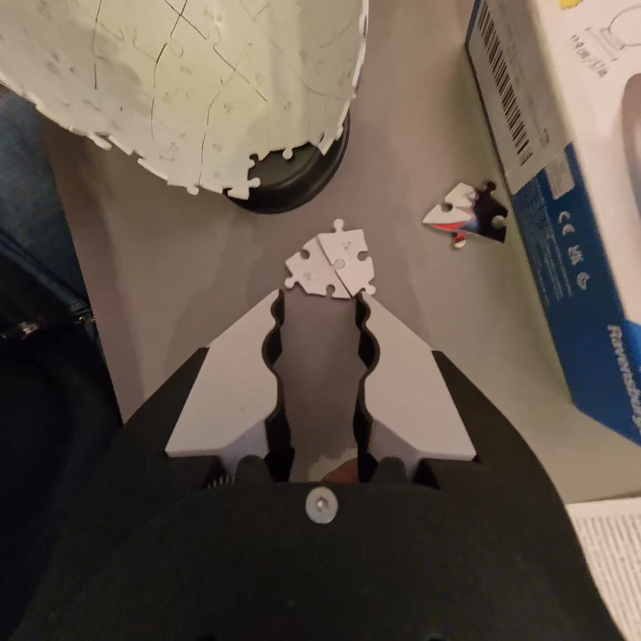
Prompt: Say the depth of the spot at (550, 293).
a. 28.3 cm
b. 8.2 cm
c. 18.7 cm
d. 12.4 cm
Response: d.

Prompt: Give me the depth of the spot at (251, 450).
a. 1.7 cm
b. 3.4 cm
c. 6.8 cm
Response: c.

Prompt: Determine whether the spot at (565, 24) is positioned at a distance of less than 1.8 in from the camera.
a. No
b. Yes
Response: a.

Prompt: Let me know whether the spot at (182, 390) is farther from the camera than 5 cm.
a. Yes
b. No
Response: a.

